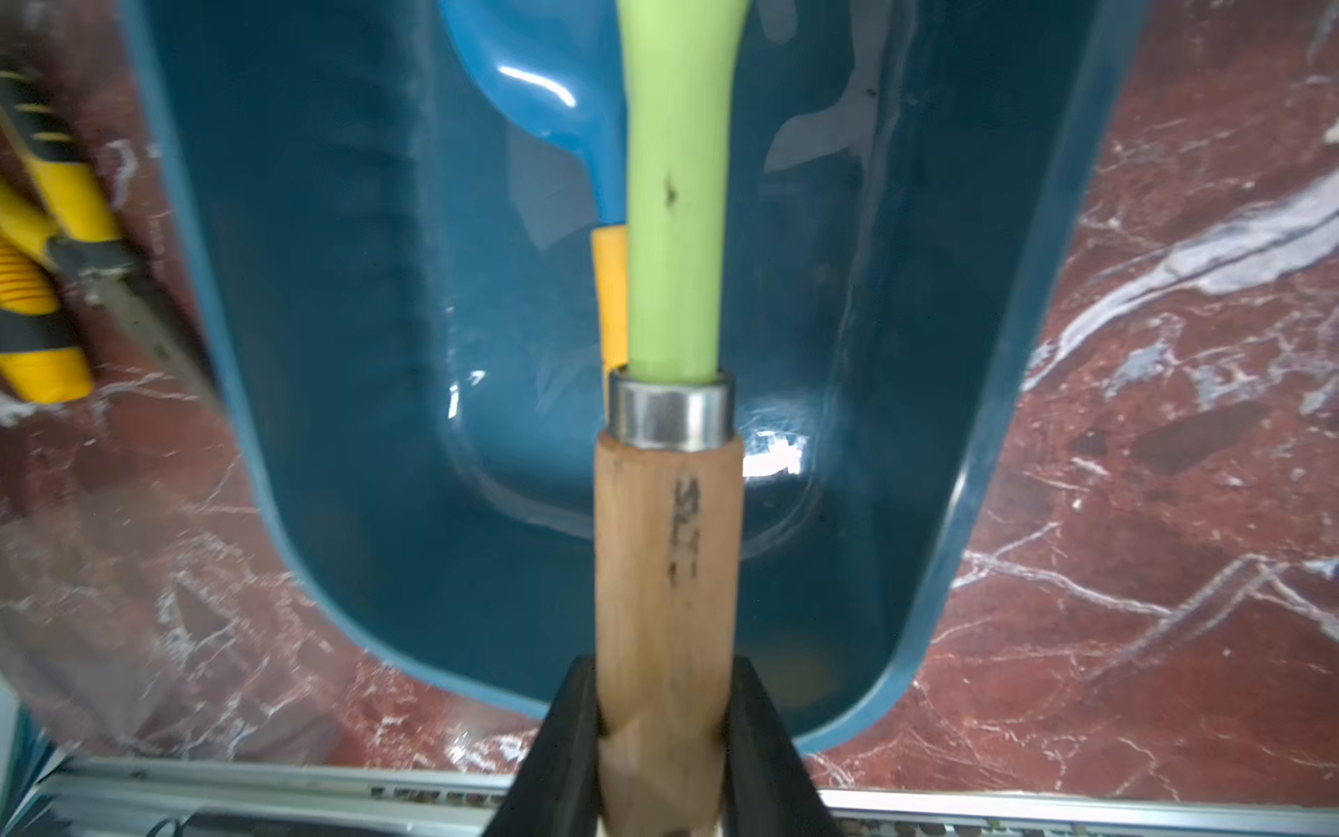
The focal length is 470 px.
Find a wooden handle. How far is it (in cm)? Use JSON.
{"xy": [667, 498], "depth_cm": 6.2}
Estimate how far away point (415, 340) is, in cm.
16.2
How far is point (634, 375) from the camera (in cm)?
6.3
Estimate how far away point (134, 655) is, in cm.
31.0
